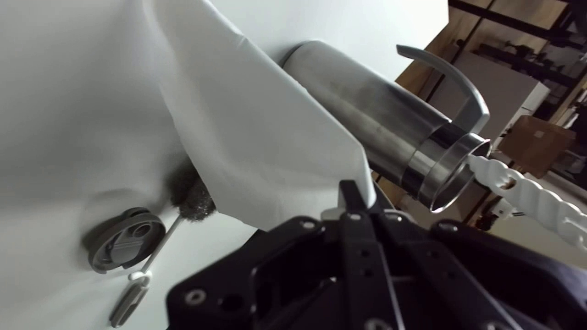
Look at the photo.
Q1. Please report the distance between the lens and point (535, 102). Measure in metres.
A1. approximately 2.176 m

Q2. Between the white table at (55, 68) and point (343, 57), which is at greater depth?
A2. point (343, 57)

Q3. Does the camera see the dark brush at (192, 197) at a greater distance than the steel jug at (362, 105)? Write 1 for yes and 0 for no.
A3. 1

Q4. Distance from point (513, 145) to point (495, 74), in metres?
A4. approximately 0.472 m

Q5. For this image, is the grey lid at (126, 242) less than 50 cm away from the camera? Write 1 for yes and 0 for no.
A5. 1

